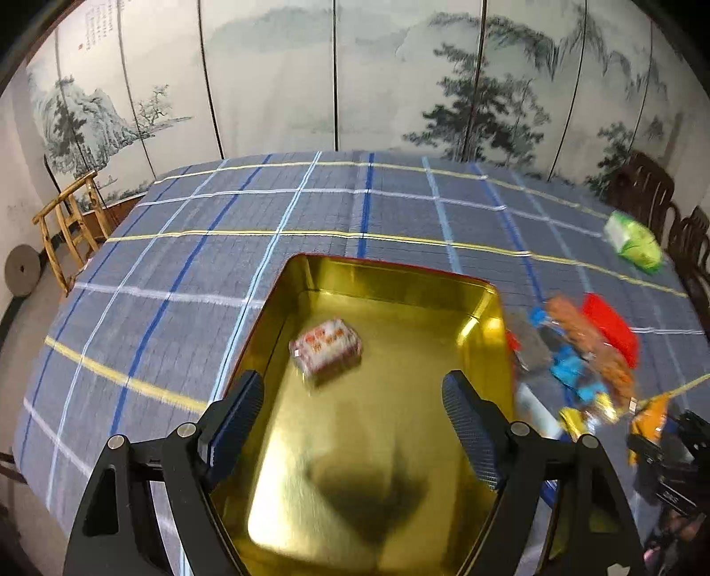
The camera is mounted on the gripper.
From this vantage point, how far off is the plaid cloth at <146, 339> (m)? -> 0.219 meters
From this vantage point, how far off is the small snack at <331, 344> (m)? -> 0.195 meters
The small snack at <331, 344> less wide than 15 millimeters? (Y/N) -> N
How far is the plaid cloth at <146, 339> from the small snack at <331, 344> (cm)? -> 19.8 centimeters
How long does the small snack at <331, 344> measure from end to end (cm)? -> 5.0 centimeters
